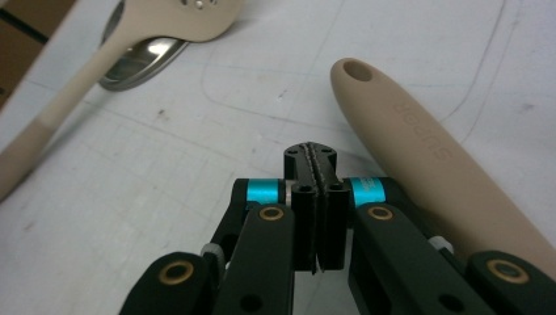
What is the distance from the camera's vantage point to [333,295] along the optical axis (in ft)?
0.31

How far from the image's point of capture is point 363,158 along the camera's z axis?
106 mm

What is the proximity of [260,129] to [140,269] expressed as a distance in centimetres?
9.1

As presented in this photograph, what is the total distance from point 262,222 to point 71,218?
0.597 feet

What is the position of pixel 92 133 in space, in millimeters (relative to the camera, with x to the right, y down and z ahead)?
(-142, -18, 216)

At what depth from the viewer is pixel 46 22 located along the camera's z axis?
54.70 inches

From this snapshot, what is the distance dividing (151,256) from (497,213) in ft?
0.46

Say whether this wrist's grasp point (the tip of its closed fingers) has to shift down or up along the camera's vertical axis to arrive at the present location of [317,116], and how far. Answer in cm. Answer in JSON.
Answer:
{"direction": "up", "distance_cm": 2.4}

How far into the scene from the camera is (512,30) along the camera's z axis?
0.10 metres

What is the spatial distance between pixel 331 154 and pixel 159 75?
16.0 cm

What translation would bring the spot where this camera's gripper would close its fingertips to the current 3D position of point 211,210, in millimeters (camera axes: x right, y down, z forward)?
(-40, 18, 20)

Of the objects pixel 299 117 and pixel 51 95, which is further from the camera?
pixel 51 95

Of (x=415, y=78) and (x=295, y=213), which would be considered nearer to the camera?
(x=295, y=213)

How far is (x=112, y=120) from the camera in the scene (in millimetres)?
210

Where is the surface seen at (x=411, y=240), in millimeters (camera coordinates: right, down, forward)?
(27, 17, 57)

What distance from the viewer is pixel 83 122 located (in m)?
0.23

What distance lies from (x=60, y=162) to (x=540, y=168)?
286mm

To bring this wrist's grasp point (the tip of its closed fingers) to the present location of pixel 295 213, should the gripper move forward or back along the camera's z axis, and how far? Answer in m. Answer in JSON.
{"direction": "back", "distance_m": 0.038}

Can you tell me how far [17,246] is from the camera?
205mm

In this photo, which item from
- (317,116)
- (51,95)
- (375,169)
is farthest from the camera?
(51,95)

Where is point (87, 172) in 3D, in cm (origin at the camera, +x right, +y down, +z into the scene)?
(-13.4, 1.1, 19.9)

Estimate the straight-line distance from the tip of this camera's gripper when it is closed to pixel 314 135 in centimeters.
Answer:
1.9

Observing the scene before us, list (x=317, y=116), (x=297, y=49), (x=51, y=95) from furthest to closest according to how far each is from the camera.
1. (x=51, y=95)
2. (x=297, y=49)
3. (x=317, y=116)

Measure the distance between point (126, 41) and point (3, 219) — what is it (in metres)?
0.18

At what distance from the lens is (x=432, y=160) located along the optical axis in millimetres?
70

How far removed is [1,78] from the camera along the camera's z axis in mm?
1349
